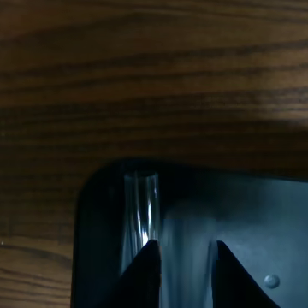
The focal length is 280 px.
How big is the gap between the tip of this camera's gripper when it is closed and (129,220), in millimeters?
55

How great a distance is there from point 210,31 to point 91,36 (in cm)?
5.9

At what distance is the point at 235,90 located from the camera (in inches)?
5.39

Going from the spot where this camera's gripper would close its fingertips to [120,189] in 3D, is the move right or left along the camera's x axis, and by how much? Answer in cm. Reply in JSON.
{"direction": "left", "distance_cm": 2.8}

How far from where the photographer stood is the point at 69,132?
0.150 m

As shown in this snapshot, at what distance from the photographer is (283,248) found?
0.139 m

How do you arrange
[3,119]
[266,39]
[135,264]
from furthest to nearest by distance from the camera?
[3,119] → [266,39] → [135,264]

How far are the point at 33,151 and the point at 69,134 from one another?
2.1 cm

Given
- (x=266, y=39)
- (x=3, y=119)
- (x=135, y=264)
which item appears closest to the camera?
(x=135, y=264)

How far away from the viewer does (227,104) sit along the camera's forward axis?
13.8 cm

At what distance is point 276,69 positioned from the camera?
5.26 inches

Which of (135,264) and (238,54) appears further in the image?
(238,54)

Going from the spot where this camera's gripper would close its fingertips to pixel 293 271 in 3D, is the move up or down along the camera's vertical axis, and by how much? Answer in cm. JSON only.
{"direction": "down", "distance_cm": 2.7}

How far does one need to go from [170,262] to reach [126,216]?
0.113 feet

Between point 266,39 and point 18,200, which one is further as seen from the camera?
point 18,200

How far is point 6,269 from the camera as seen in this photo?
16.3 cm

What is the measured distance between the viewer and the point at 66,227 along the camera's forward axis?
0.512 ft

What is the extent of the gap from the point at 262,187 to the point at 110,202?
0.261ft

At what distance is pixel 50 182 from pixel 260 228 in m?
0.114

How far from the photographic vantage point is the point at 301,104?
0.438ft

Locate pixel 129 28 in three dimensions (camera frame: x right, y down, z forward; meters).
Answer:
(-0.012, -0.063, 0.140)

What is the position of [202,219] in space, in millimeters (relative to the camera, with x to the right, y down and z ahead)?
(25, 34, 143)

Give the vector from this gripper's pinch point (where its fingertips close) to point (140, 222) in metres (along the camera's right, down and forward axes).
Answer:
(-0.017, -0.001, 0.047)

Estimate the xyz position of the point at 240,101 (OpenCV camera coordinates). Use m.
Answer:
(0.044, -0.027, 0.137)

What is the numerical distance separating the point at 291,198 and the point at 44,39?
0.491 ft

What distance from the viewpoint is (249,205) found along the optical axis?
139mm

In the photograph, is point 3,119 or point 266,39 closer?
point 266,39
